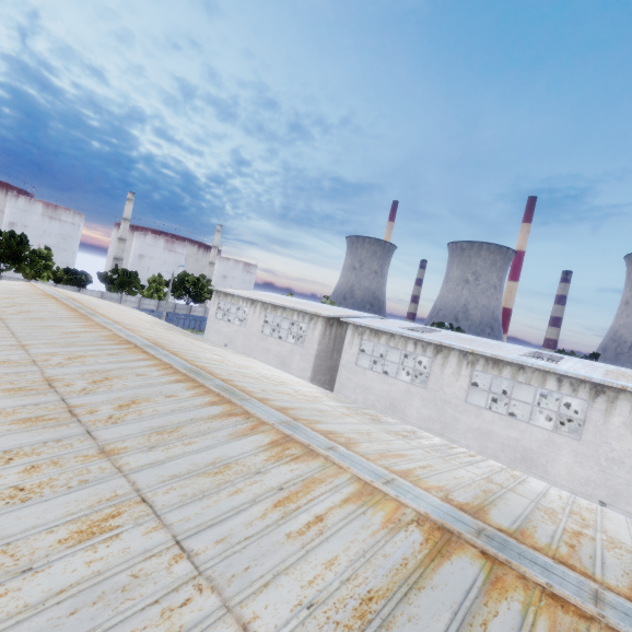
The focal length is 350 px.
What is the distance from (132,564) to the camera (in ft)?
12.9

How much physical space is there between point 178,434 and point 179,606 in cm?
366

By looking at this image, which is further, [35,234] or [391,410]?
[35,234]

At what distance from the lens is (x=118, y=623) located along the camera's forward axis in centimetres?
329

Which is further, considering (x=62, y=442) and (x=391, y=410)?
(x=391, y=410)

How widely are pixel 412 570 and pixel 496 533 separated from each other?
1.89 metres

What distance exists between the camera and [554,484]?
17.6m

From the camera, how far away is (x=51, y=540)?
4.08 m

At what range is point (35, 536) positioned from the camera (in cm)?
410

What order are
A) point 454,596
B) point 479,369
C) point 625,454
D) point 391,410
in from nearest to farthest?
point 454,596
point 625,454
point 479,369
point 391,410

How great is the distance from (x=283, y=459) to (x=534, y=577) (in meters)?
4.01

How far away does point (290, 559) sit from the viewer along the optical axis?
4.30m

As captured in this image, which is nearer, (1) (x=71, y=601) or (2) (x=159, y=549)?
(1) (x=71, y=601)

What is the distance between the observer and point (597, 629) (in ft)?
13.0

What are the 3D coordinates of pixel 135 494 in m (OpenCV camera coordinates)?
(-2.60, 2.58, 5.03)

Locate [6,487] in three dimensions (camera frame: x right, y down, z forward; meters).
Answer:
(-4.27, 2.37, 4.82)

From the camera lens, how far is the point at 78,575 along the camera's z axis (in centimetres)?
370

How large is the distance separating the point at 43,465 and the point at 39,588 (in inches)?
95.0

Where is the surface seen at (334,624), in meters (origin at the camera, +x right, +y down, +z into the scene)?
(0.18, 3.15, 3.57)

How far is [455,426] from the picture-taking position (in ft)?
68.8

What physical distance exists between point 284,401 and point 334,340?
20016mm

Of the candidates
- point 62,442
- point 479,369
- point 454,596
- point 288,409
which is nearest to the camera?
point 454,596

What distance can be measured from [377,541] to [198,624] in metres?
2.43
